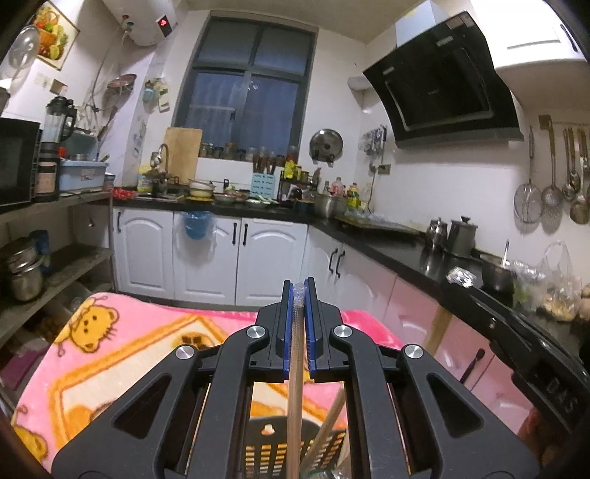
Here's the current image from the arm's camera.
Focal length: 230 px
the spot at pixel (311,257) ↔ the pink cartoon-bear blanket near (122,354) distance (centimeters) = 111.7
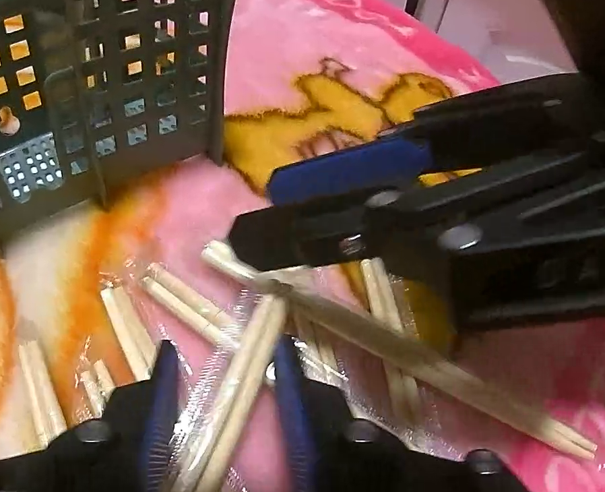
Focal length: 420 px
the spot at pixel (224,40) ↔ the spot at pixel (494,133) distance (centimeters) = 10.6
